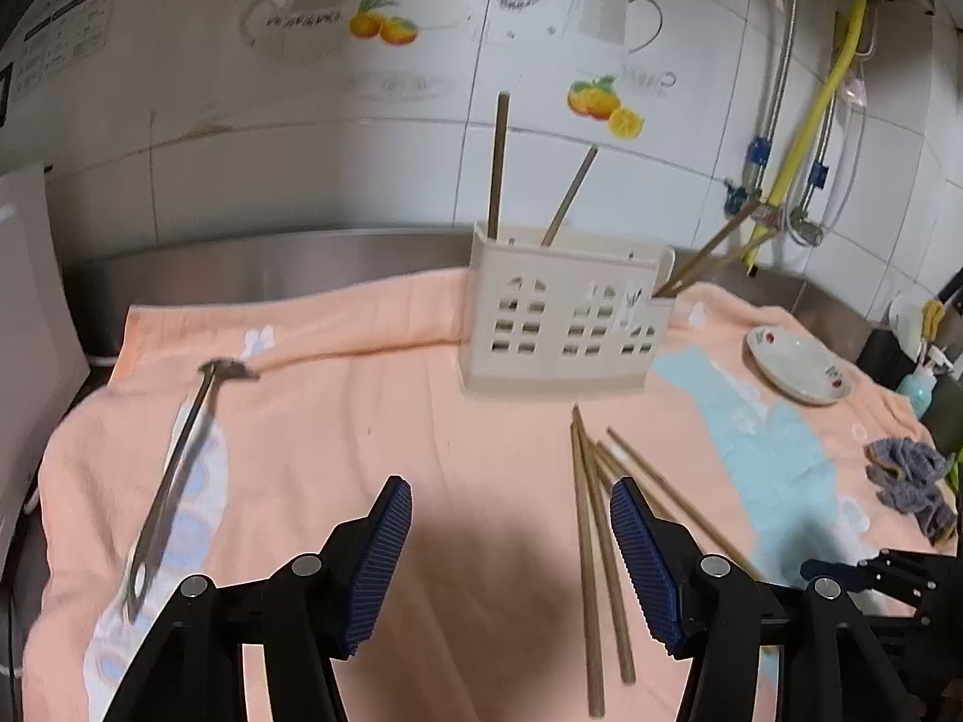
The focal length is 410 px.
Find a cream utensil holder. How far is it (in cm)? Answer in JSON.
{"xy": [567, 318], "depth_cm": 33.1}
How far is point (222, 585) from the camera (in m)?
0.174
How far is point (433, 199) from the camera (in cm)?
38.0
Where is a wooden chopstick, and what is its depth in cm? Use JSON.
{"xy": [615, 612], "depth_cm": 21.5}
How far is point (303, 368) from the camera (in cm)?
33.8
